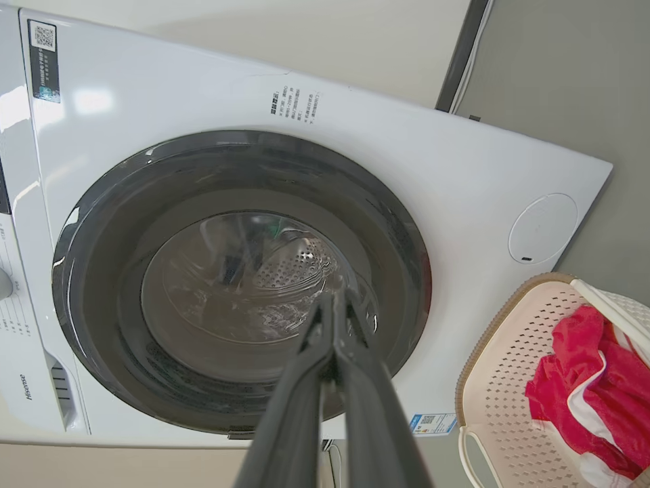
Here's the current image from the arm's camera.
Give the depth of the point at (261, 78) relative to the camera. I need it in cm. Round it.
Looks like 33cm.
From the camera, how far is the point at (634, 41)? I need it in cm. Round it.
The point at (634, 41) sits about 42cm away.
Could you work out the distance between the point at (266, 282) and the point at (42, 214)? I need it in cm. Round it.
It comes to 28cm.
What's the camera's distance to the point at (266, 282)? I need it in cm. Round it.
I'd say 50cm.
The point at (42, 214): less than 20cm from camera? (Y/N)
N
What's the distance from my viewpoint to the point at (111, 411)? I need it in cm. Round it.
Maybe 54cm.
